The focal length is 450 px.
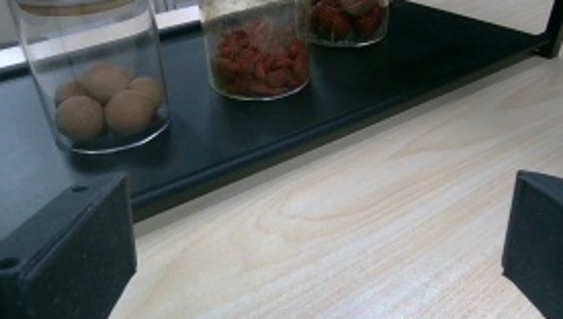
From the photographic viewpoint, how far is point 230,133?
0.784 ft

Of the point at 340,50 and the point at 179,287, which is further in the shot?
the point at 340,50

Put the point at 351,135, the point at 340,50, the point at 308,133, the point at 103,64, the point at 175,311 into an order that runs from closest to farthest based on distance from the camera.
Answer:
the point at 175,311, the point at 103,64, the point at 308,133, the point at 351,135, the point at 340,50

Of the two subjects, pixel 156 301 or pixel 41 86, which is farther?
pixel 41 86

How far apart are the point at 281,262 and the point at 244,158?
0.058m

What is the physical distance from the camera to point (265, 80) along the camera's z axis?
260 millimetres

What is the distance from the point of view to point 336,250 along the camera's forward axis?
17.6cm

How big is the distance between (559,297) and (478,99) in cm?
21.7

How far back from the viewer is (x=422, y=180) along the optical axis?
21.0 cm

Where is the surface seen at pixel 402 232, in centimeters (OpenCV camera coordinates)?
(5.0, 3.0, 18.3)

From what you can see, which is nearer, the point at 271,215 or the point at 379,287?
the point at 379,287

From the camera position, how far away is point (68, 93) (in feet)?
0.680

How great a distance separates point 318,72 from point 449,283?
0.578 ft

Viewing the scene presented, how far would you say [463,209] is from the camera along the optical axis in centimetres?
19.2

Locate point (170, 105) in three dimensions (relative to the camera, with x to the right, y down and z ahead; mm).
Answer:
(-67, -33, 268)

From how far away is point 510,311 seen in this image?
149 millimetres

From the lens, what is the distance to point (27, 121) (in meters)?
0.256

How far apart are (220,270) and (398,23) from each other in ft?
0.920

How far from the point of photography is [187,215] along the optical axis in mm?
198

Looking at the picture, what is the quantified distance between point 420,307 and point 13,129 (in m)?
0.231

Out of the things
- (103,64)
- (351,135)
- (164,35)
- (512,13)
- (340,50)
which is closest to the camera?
(103,64)

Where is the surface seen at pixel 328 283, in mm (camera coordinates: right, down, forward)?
(17, 45, 163)

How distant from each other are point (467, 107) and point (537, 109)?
40 mm
